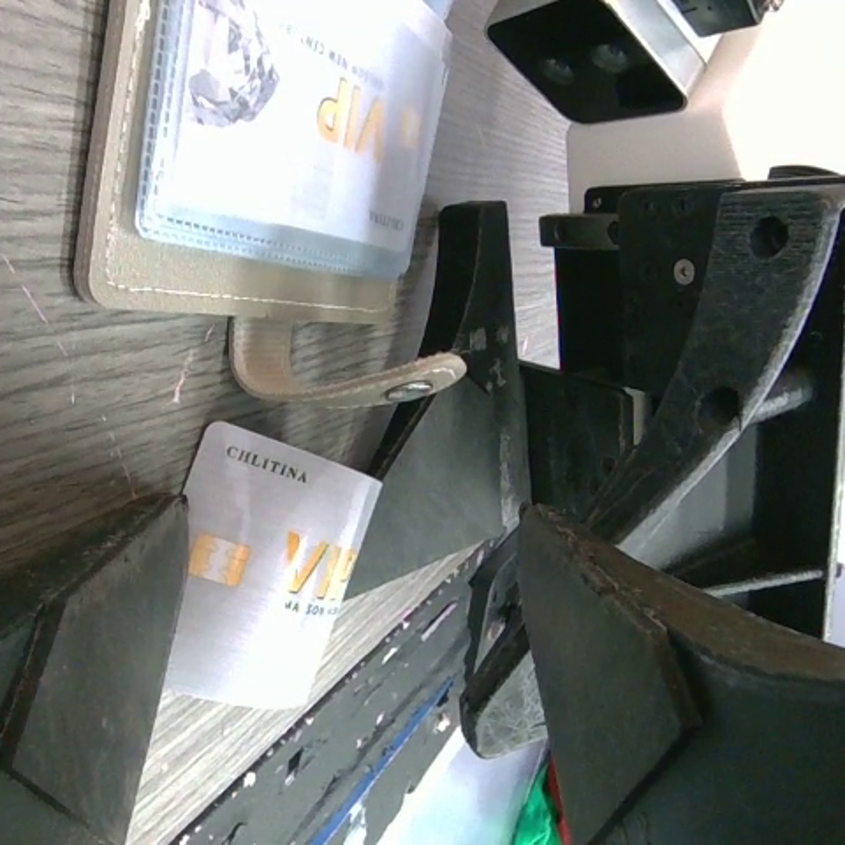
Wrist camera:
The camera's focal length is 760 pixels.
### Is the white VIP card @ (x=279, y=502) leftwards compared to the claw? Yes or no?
yes

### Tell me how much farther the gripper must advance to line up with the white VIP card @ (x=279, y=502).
about 0.7cm

